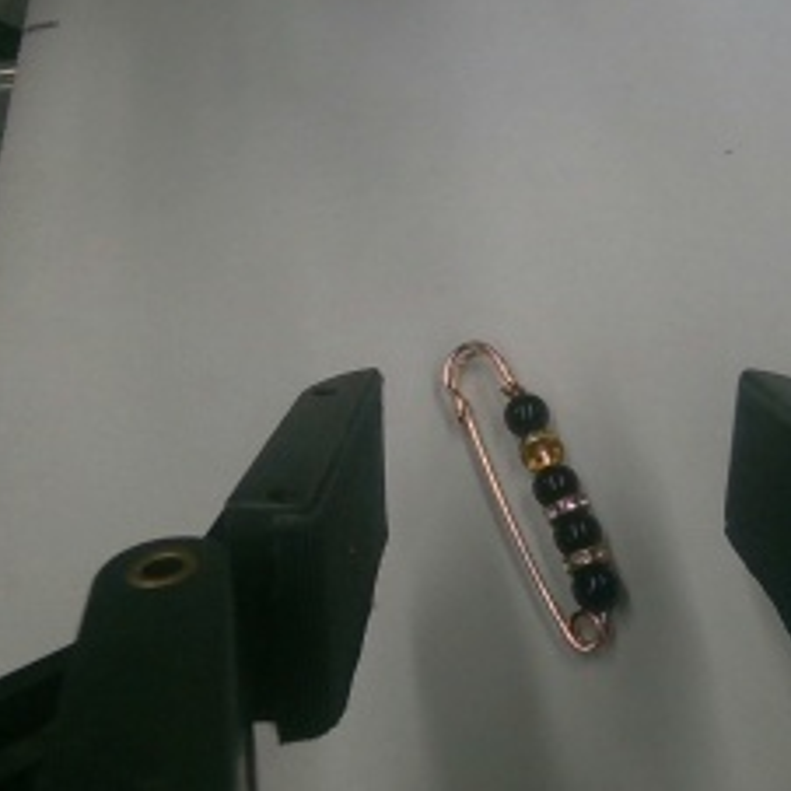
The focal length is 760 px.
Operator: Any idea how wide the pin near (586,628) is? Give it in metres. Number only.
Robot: 0.014
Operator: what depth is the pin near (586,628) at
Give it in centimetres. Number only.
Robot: 11.9
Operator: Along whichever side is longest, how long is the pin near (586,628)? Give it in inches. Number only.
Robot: 2.2
